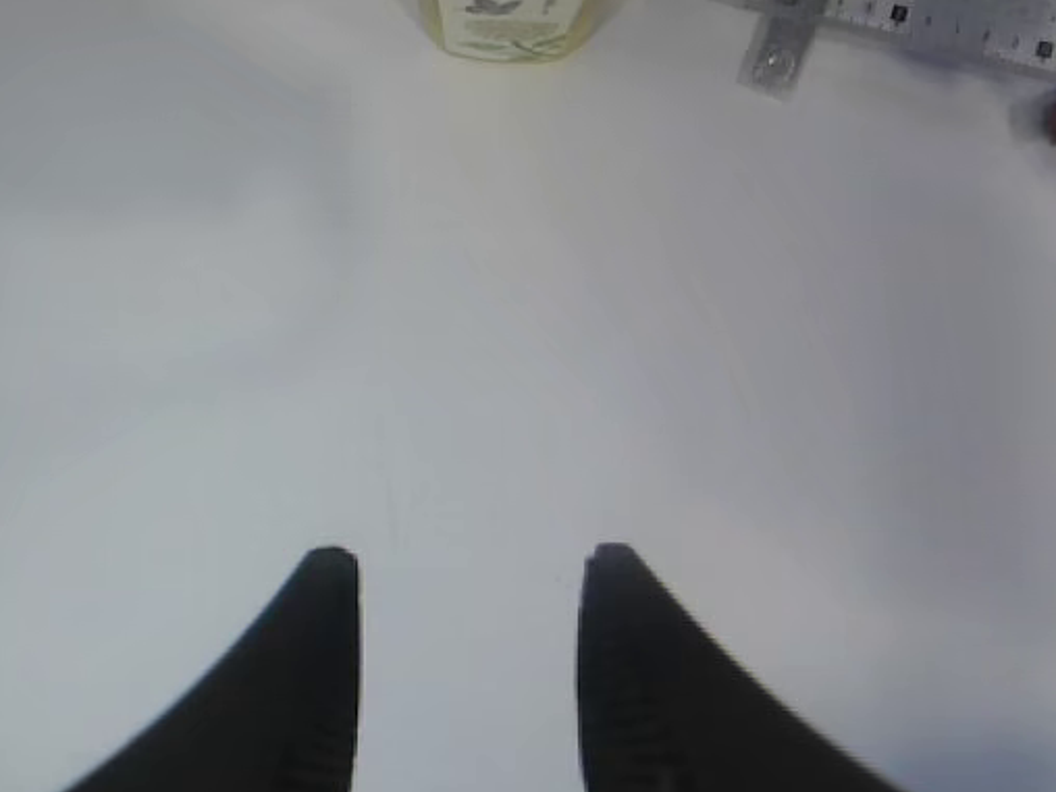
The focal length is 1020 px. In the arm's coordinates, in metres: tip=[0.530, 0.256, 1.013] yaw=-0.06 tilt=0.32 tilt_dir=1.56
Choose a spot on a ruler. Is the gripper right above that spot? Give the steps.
Ruler: at (921, 7)
Spot straight below the gripper: (468, 406)
Gap right in the image ≈ 0.156 m
Gap up in the image ≈ 0.141 m
Image right, in the arm's axes = (cos(yaw), sin(yaw)) = (cos(-0.06), sin(-0.06)) = (0.998, -0.060)
Image up, in the arm's axes = (-sin(yaw), cos(yaw)) = (0.060, 0.998)
Move = gap right × image right + gap up × image up = 0.156 × (0.998, -0.060) + 0.141 × (0.060, 0.998) = (0.164, 0.131) m
New position = tip + move = (0.530, 0.256) + (0.164, 0.131) = (0.694, 0.387) m
Distance to move = √(0.164² + 0.131²) = 0.210 m
Lined up (within 0.02 m)? 0.210 ≥ 0.02, so no
